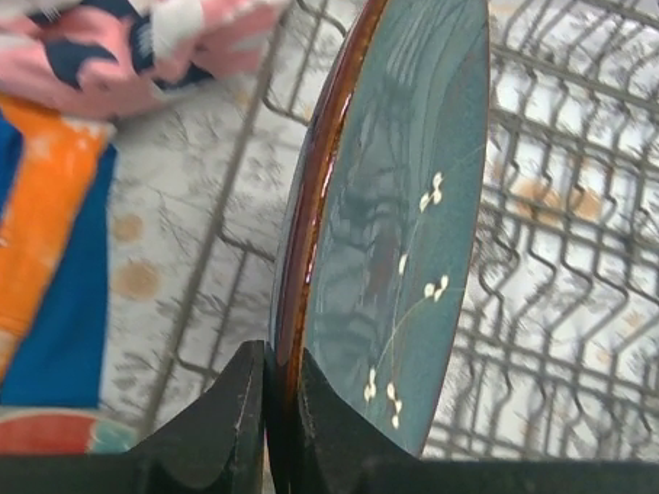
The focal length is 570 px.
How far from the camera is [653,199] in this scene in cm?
49.7

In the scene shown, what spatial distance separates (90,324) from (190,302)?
6.8 cm

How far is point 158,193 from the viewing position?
0.406 metres

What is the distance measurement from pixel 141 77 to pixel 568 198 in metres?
0.338

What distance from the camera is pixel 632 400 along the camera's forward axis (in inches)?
17.56

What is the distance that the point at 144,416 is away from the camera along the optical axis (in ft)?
1.198

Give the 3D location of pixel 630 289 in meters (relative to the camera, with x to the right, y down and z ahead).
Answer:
(0.239, 0.035, 0.470)

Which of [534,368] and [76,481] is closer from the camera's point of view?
[76,481]

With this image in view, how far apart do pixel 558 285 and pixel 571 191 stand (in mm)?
78

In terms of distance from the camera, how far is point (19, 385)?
33.4cm

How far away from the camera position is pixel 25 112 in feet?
1.111

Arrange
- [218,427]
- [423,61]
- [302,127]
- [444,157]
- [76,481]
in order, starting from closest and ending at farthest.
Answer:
[76,481], [218,427], [423,61], [444,157], [302,127]

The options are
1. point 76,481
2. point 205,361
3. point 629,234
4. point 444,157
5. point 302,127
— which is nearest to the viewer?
point 76,481

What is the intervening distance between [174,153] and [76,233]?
0.316 feet

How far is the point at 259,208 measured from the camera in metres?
0.419

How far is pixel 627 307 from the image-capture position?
0.467m

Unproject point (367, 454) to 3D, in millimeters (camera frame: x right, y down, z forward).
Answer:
(5, 29, 78)

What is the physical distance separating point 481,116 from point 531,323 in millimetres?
248

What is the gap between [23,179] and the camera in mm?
331

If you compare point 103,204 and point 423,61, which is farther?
point 103,204

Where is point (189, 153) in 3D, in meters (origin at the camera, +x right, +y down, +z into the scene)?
(-0.104, -0.069, 0.419)

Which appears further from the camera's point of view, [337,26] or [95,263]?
[337,26]

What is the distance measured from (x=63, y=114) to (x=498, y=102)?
335 millimetres
